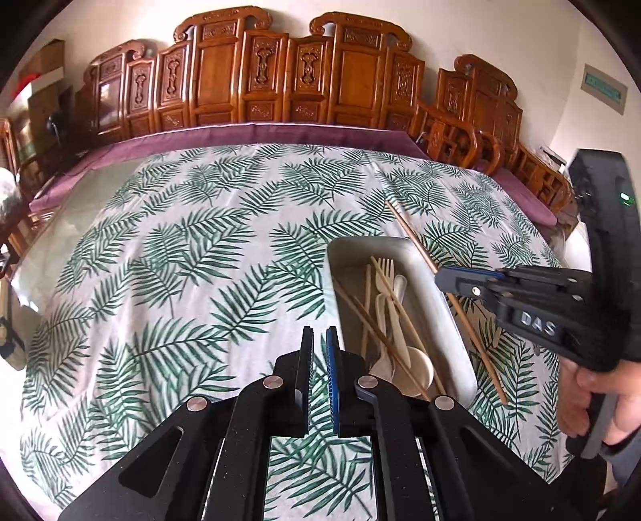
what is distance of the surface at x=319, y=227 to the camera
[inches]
About 14.6 in.

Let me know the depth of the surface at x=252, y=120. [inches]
About 40.4 in.

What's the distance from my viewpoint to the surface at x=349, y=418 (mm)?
About 66 mm.

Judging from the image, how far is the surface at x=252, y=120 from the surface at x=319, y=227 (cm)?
About 101.2 cm.

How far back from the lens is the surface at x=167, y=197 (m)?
About 0.390 m.

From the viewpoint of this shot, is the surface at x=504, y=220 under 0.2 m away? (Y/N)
N.

